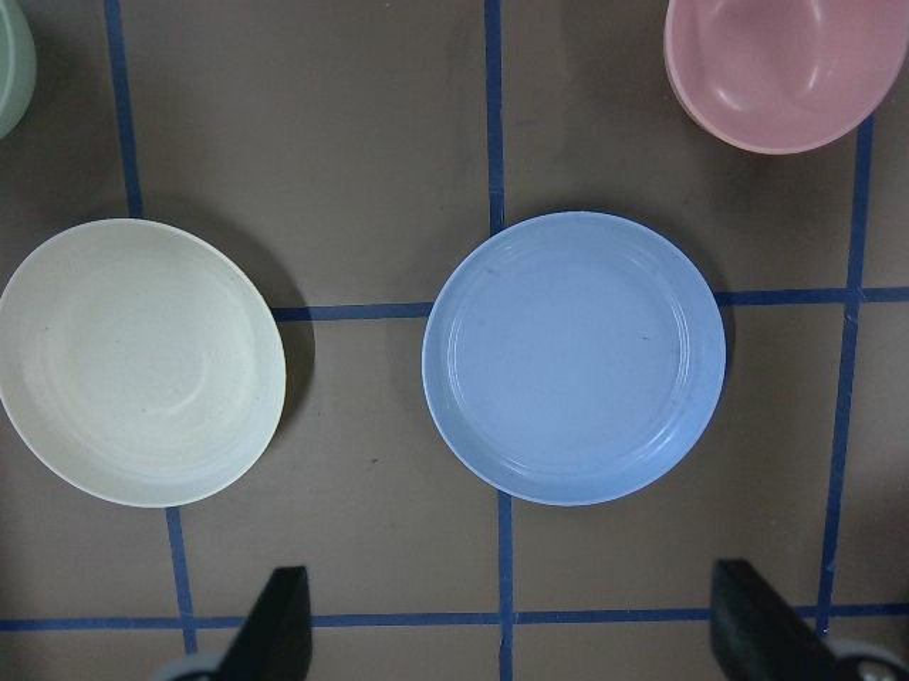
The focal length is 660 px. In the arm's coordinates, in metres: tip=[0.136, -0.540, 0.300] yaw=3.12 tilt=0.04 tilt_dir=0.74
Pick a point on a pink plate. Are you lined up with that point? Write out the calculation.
Pink plate: at (777, 77)
Going straight down, the gripper lands at: (487, 364)
Offset right in the picture ≈ 0.186 m
Offset up in the picture ≈ 0.182 m
Picture right, in the arm's axes = (cos(yaw), sin(yaw)) = (cos(3.12), sin(3.12)) = (-1.000, 0.022)
Picture up, in the arm's axes = (-sin(yaw), cos(yaw)) = (-0.022, -1.000)
Move = offset right × picture right + offset up × picture up = 0.186 × (-1.000, 0.022) + 0.182 × (-0.022, -1.000) = (-0.190, -0.178) m
New position = tip + move = (0.136, -0.540) + (-0.190, -0.178) = (-0.054, -0.718) m
Length of the move = √((-0.190)² + (-0.178)²) = 0.260 m
Lined up (within 0.02 m)? 0.260 ≥ 0.02, so no
